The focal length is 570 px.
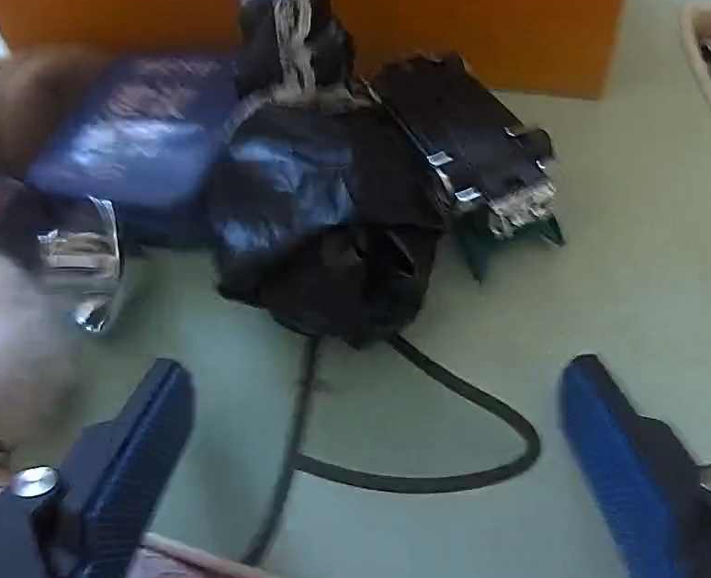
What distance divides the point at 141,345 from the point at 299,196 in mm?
58

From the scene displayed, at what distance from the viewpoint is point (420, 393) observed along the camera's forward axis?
115 millimetres

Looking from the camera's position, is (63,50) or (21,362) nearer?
(21,362)

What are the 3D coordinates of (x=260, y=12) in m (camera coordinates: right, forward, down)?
(-0.020, 0.104, -0.055)

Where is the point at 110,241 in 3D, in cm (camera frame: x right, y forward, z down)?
(-6.1, 13.1, -1.1)

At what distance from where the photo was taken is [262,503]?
0.11 m

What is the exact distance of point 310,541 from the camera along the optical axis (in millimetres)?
102

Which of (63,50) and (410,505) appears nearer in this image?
(410,505)

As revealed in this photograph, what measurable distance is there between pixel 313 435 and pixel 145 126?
0.09m

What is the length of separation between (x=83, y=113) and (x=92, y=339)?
0.217 ft

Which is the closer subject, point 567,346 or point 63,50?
point 567,346

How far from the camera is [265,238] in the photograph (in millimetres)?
100

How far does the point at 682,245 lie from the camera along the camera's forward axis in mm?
124

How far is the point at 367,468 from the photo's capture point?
10.9 centimetres

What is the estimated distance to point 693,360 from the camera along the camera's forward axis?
0.11m

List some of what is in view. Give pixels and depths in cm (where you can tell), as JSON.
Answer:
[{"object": "dark cable", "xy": [431, 485]}, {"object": "shiny metal cup", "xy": [87, 259], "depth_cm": 13.3}]

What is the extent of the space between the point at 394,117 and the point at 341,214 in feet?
0.13

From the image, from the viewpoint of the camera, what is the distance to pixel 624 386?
0.11 metres
